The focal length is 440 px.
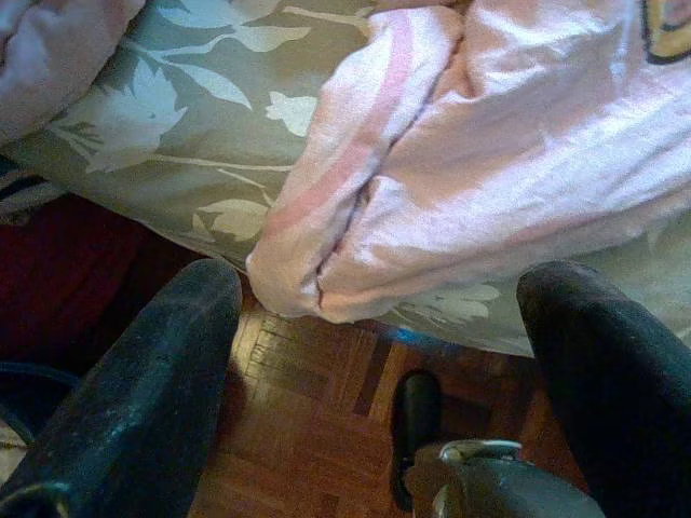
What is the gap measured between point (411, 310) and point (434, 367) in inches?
15.84

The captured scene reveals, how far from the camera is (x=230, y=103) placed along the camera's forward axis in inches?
10.76

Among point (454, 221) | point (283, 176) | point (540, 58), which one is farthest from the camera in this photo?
point (283, 176)

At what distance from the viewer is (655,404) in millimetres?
60

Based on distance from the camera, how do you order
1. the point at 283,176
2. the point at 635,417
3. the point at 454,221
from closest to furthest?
the point at 635,417
the point at 454,221
the point at 283,176

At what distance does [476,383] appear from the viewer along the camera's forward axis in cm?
66.5

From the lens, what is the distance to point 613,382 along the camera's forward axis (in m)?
0.068

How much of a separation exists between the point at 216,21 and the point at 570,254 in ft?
0.834

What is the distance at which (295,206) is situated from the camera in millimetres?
234

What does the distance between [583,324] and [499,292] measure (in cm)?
20.3

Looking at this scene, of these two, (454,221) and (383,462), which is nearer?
(454,221)

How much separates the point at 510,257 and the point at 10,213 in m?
0.460

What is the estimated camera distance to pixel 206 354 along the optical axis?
3.02 inches

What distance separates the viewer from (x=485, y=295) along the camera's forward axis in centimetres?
27.1

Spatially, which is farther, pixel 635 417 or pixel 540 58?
pixel 540 58

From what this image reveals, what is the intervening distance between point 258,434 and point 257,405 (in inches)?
1.72

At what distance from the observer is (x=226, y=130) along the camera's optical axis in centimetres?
27.3

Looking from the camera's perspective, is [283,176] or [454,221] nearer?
[454,221]

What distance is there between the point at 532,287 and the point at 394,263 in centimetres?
13.5

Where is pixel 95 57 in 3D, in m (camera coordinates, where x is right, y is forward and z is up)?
(-0.141, 0.238, 0.113)

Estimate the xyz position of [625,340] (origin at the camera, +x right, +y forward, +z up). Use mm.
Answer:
(42, 67, -12)

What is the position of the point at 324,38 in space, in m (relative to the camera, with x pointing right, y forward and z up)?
(-0.017, 0.271, 0.140)

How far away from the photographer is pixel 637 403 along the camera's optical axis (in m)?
0.063
